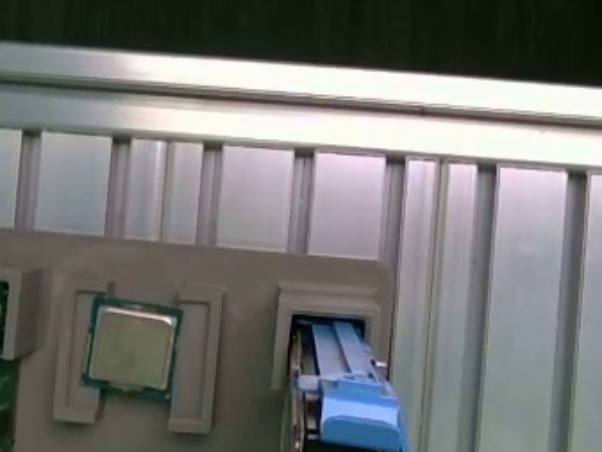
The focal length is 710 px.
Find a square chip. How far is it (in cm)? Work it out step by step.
Position in the image: (131, 351)
Endpoints: (125, 390), (138, 303)
Span in the image = sqrt((138 - 125)^2 + (390 - 303)^2) = 88 px
True span ≈ 3.5 cm
Distance = focal length * true span / span in the image = 710 * 3.5 / 88 = 28.2 cm
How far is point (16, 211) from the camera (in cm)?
30.1
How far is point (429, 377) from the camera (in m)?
0.301
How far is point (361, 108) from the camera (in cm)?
30.4
